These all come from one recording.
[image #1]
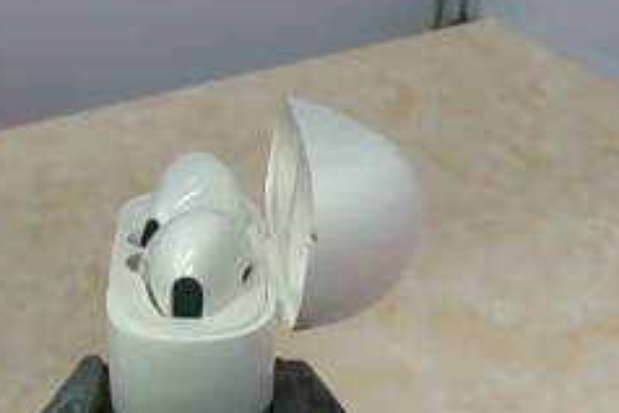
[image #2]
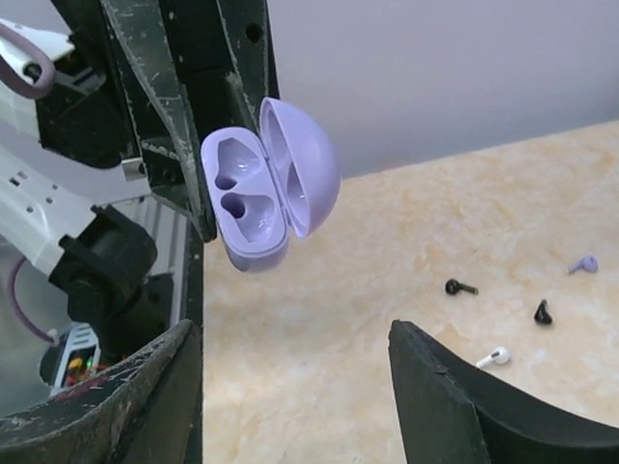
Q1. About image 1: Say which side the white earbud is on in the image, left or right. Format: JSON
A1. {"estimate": "left"}

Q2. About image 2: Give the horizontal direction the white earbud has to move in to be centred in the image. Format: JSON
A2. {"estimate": "left"}

